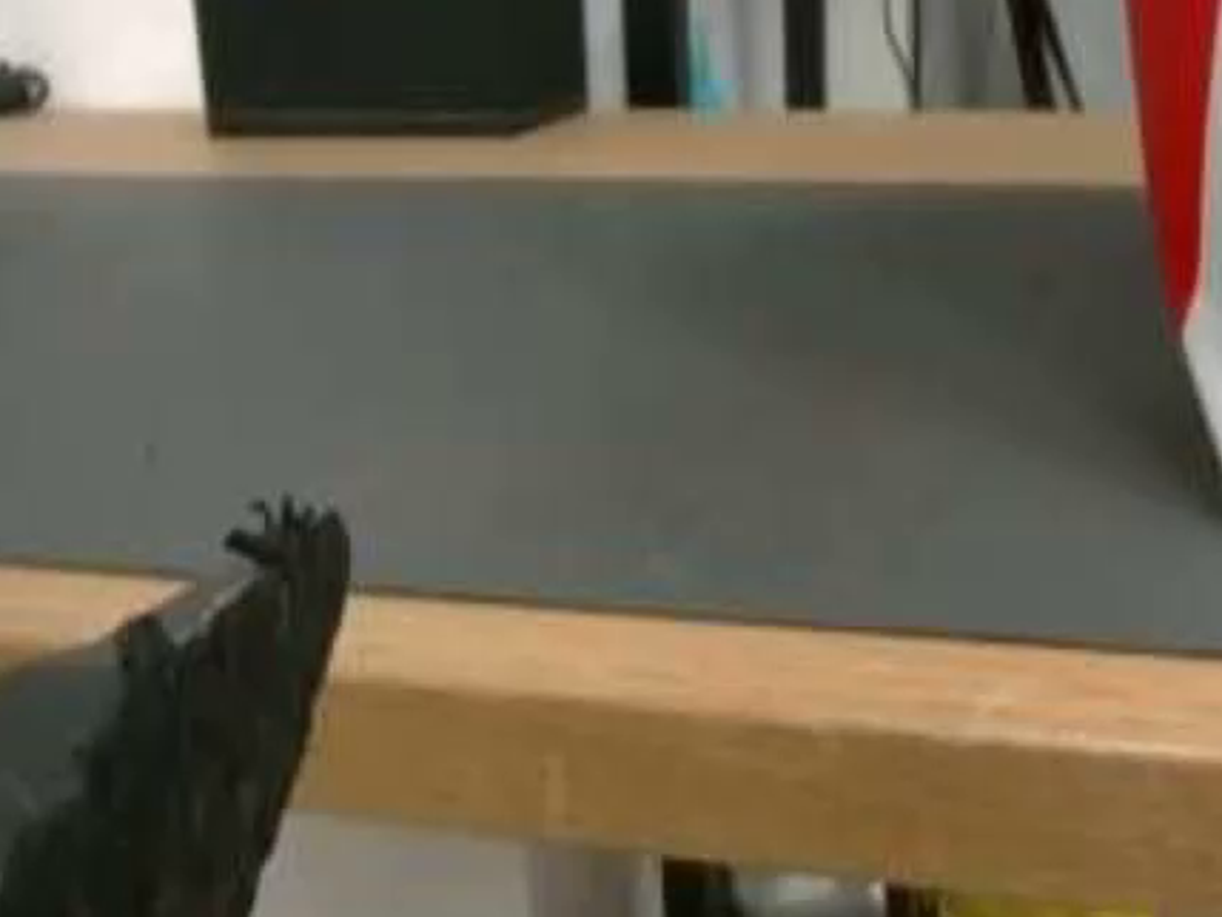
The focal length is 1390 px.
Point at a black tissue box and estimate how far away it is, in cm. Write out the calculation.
Location: (371, 21)
Edges: (198, 30), (582, 14)
Size in the image = √((582 − 198)² + (30 − 14)²) = 384 px
True size ≈ 22.2 cm
Depth = focal length × true size / size in the image = 1390 × 22.2 / 384 = 80.4 cm
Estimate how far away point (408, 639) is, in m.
0.24
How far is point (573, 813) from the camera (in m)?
0.23
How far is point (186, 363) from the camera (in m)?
0.40
